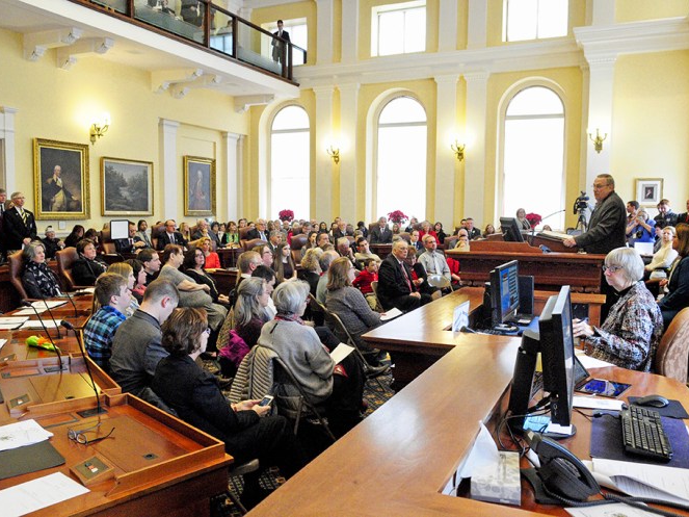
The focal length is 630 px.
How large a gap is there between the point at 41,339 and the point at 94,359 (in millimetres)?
564

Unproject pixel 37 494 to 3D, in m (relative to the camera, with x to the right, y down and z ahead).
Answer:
(-0.92, 0.71, 1.88)

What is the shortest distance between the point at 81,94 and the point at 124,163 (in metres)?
1.57

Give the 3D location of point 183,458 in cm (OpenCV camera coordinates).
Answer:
(-54, 66, 209)

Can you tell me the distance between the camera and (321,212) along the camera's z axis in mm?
16023

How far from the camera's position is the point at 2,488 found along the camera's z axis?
1935mm

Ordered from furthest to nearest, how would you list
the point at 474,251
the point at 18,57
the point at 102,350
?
the point at 18,57 → the point at 474,251 → the point at 102,350

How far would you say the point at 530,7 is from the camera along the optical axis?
1394 cm

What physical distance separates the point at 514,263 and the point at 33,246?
15.9 feet

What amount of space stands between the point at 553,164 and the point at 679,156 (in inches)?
103

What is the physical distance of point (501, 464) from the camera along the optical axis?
1.77 metres

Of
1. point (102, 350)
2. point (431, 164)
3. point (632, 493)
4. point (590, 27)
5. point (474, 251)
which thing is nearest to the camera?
point (632, 493)

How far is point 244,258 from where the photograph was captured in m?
6.05

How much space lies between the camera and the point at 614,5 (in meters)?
12.7

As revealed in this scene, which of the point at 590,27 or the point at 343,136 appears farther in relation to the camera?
the point at 343,136

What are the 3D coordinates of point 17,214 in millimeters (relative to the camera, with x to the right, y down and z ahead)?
(-4870, -649, 9288)

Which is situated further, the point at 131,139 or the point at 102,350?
the point at 131,139

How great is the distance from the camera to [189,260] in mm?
6981

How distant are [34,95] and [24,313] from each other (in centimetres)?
696

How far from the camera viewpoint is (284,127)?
661 inches

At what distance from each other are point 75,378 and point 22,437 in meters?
0.93

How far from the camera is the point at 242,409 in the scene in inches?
126

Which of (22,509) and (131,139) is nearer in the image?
(22,509)
